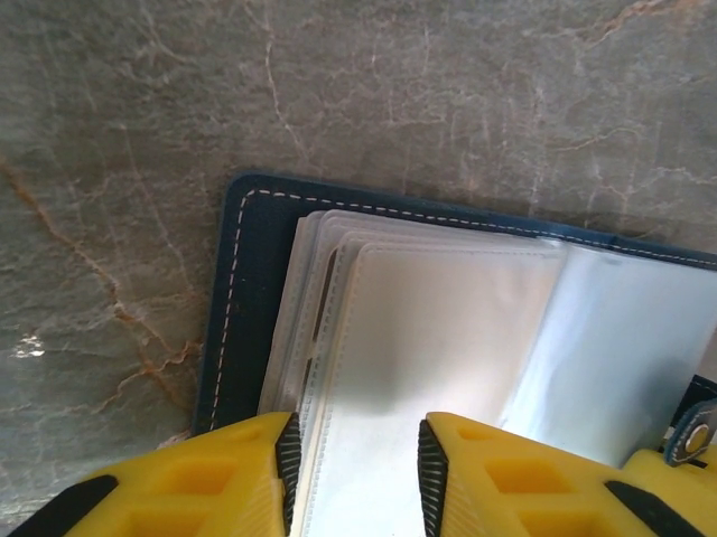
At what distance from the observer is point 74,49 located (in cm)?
6.3

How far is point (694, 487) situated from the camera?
12.5 centimetres

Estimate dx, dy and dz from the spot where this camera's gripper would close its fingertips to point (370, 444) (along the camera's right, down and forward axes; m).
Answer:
(0.003, 0.005, 0.007)

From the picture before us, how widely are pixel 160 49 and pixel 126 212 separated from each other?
1.05 inches

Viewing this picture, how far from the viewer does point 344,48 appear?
0.078 meters

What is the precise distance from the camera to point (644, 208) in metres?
0.128

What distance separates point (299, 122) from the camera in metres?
0.080

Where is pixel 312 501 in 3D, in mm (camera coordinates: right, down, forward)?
(-9, 53, 100)

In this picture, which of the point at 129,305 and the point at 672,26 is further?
the point at 672,26

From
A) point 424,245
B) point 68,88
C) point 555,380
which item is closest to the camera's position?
point 68,88

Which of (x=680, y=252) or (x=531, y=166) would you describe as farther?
(x=680, y=252)

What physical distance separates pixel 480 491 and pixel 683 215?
0.125m

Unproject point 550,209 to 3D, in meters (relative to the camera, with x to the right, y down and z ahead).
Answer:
(0.051, -0.015, 0.113)

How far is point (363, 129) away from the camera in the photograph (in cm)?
8.5

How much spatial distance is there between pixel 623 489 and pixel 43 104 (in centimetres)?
10.0

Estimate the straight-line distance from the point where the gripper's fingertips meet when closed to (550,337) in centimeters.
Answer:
6.2

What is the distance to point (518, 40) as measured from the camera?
91 millimetres

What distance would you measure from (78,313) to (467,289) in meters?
0.075

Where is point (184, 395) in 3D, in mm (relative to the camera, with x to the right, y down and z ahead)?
(-35, 26, 92)

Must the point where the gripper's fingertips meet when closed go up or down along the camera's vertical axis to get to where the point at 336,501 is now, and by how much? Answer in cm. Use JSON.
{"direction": "down", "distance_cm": 2.0}

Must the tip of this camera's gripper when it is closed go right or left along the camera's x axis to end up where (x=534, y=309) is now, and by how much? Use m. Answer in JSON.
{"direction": "right", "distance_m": 0.044}

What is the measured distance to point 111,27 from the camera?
0.210ft

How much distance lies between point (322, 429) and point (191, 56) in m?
0.074

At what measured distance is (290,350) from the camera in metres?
0.087

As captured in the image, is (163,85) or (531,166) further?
(531,166)

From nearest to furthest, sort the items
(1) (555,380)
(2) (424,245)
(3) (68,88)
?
1. (3) (68,88)
2. (2) (424,245)
3. (1) (555,380)

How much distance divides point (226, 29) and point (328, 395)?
2.72 inches
